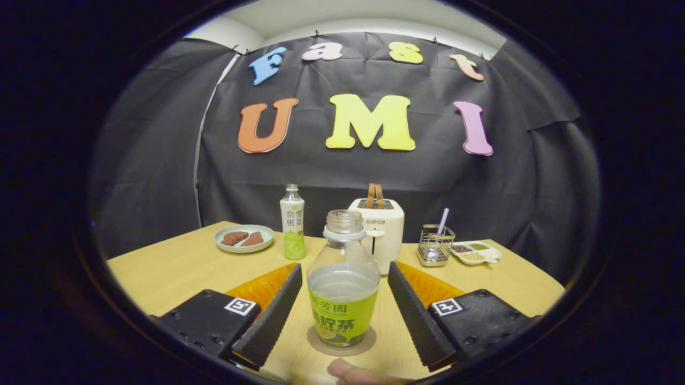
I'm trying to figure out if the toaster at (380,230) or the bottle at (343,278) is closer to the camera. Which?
The bottle.
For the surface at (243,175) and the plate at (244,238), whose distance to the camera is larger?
The surface at (243,175).
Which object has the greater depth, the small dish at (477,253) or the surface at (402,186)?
The surface at (402,186).
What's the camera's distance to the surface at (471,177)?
54.7 cm.
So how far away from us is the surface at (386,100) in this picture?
58.5 cm.
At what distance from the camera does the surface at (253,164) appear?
64.9 cm.
